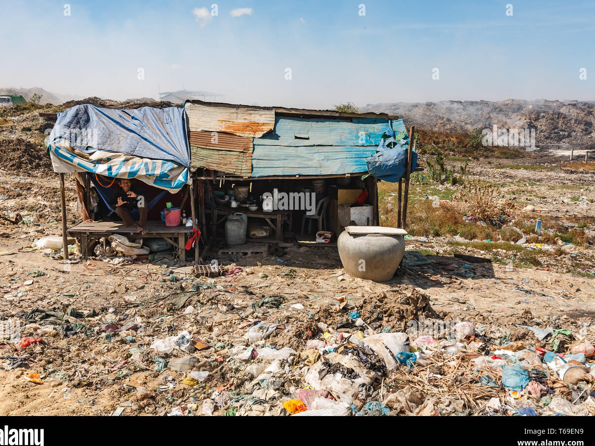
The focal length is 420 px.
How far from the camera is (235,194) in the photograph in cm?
1027

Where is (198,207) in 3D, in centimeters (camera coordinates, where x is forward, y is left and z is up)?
(976, 231, 37)

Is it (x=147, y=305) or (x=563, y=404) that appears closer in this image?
(x=563, y=404)

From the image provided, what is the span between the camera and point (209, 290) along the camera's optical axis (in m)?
7.43

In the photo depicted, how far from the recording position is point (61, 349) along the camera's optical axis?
5345mm

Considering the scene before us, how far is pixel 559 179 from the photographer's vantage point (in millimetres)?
25212

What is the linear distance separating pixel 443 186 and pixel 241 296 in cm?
1522

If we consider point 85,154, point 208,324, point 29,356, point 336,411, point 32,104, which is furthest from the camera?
point 32,104

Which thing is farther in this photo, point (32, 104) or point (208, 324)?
point (32, 104)

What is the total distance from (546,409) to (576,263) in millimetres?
7387

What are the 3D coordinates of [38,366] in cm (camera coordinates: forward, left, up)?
(491, 307, -170)

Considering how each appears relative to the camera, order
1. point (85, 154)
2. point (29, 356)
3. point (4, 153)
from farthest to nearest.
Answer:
point (4, 153)
point (85, 154)
point (29, 356)

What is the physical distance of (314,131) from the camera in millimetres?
9872

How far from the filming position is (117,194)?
9553 millimetres

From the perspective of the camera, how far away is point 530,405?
14.1 ft

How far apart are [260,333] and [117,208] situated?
481 centimetres

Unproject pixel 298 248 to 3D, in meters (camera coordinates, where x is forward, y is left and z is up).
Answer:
(10.05, -0.02, -0.60)

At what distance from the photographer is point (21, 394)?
14.3 ft

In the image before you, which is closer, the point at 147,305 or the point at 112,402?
the point at 112,402

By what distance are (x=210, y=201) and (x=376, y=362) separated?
642 cm
